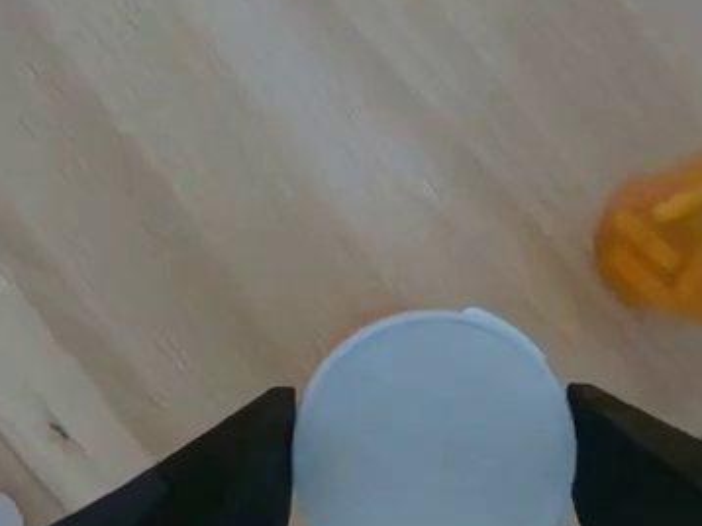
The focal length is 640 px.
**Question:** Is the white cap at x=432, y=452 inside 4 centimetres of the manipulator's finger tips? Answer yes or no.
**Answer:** yes

